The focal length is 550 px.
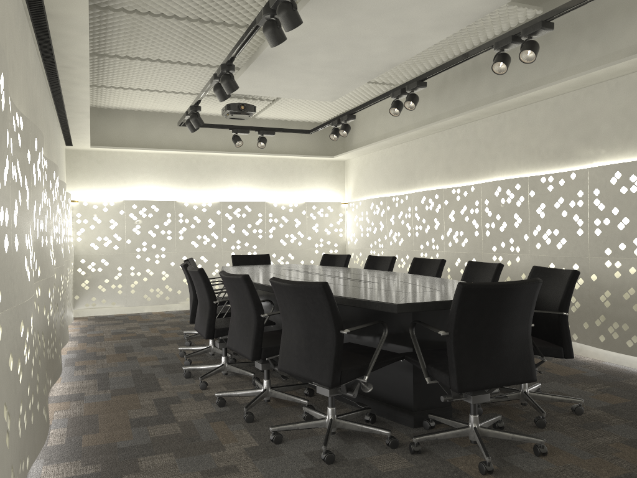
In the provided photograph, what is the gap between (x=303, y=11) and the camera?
2.97m

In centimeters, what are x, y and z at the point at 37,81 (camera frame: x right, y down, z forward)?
(-160, -89, 313)

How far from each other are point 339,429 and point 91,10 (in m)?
3.15

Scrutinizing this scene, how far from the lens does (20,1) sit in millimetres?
2415

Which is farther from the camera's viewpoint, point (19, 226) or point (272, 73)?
point (272, 73)

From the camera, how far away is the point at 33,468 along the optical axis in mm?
2288

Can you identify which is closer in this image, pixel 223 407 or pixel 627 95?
pixel 223 407

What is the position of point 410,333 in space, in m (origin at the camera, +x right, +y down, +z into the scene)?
(0.41, 0.42, 2.46)

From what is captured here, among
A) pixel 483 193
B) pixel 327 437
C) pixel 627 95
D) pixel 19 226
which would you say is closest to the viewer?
pixel 19 226

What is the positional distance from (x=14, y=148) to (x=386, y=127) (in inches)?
219

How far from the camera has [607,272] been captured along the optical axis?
12.8ft

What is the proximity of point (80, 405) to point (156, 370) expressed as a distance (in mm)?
836

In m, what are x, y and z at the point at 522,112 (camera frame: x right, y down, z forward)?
(1.75, -1.08, 4.72)

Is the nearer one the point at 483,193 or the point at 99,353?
the point at 99,353

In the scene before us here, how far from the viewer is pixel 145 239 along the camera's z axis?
685 centimetres

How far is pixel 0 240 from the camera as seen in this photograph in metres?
1.43

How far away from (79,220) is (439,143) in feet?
14.2

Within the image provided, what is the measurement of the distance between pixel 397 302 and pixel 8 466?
4.94ft

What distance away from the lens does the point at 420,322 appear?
239 centimetres

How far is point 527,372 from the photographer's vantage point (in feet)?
7.67

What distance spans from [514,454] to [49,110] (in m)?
3.79

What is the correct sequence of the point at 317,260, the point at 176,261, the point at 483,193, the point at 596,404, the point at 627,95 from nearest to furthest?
1. the point at 596,404
2. the point at 627,95
3. the point at 483,193
4. the point at 176,261
5. the point at 317,260

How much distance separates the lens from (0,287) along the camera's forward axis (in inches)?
57.0
